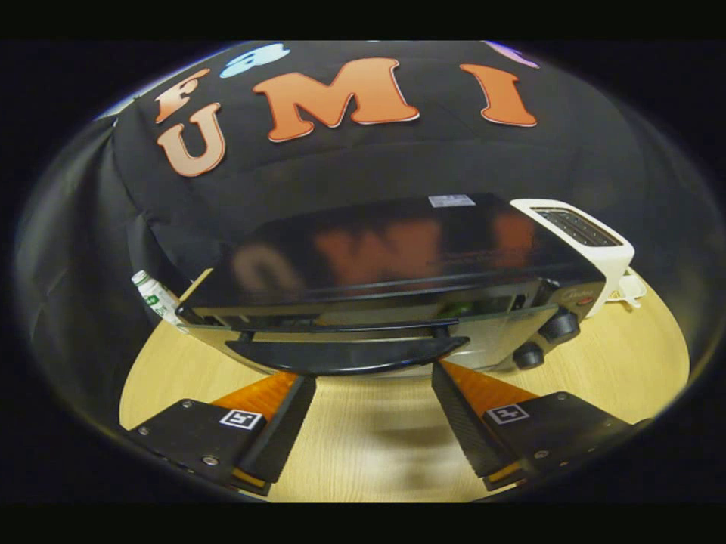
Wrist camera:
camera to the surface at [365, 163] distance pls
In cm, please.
56.4 centimeters
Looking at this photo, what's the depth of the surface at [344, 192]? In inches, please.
24.6 inches
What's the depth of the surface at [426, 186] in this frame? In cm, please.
59.0 centimeters
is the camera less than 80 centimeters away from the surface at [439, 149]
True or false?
true
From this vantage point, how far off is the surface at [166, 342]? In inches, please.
18.9 inches
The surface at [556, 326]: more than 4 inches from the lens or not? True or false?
true
